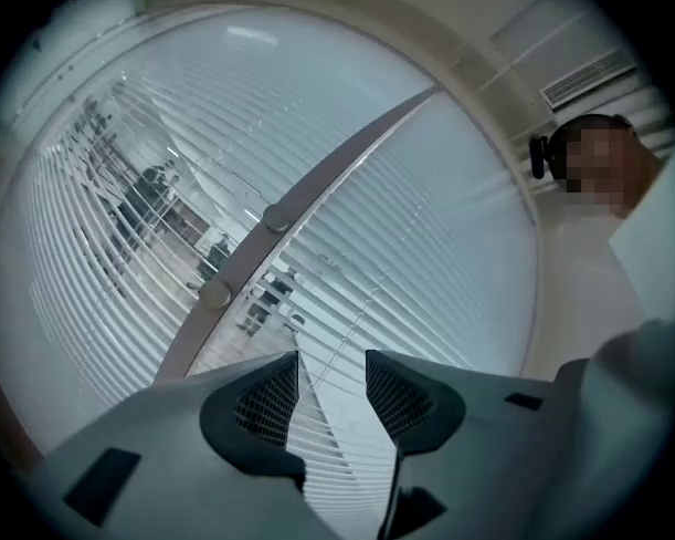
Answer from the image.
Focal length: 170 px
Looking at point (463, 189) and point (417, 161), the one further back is point (463, 189).
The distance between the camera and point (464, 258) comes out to 31.6 cm.
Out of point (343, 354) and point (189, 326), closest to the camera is point (189, 326).
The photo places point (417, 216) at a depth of 27.0 cm.
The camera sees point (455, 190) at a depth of 33.5 cm.
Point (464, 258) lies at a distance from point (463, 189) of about 19.3 cm.
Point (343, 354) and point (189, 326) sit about 18.2 cm from each other.
